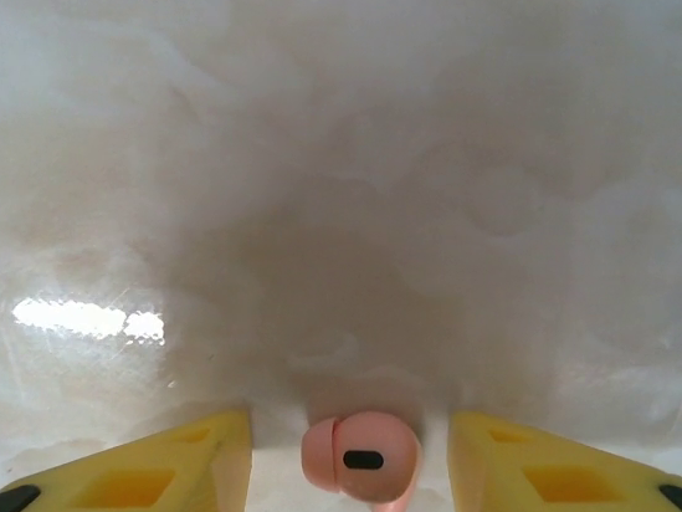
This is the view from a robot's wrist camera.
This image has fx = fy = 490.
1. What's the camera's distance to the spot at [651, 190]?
7.8 cm.
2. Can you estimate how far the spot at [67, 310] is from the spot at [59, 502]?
3.5 cm.
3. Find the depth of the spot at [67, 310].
8.6 cm.
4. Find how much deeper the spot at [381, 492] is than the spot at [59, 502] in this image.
2.4 cm.
